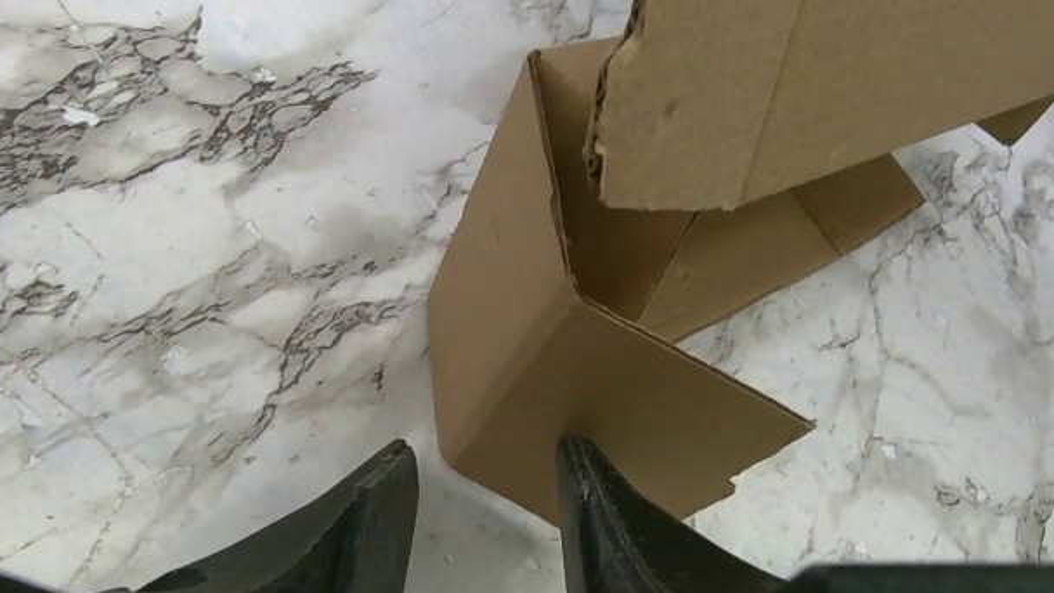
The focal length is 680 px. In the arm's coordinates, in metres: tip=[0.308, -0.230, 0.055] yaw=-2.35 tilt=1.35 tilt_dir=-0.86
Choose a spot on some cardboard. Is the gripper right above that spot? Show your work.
Cardboard: at (774, 66)
Going straight down, the gripper lands at: (486, 454)
Offset right in the image ≈ 0.010 m
Offset up in the image ≈ 0.023 m
Image right, in the arm's axes = (cos(yaw), sin(yaw)) = (cos(-2.35), sin(-2.35)) = (-0.703, -0.711)
Image up, in the arm's axes = (-sin(yaw), cos(yaw)) = (0.711, -0.703)
Move = offset right · image right + offset up · image up = 0.010 · (-0.703, -0.711) + 0.023 · (0.711, -0.703) = (0.009, -0.023) m
Target = tip + move = (0.308, -0.230) + (0.009, -0.023) = (0.317, -0.253) m
Length of the move = √(0.009² + (-0.023)²) = 0.025 m
Lined up (within 0.02 m)? 0.025 ≥ 0.02, so no
